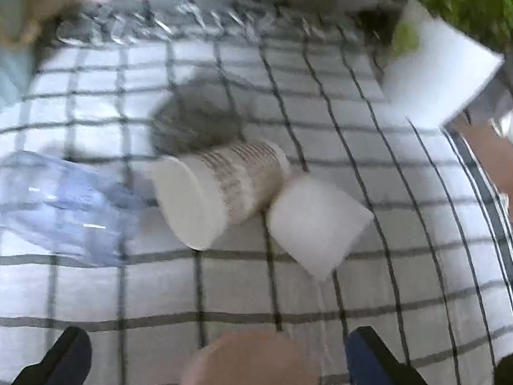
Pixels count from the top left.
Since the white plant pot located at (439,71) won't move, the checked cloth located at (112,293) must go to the right in the image to meet it.
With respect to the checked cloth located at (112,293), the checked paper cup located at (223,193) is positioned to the right in the frame.
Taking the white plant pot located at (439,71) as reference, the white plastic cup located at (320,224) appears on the left side in the photo.
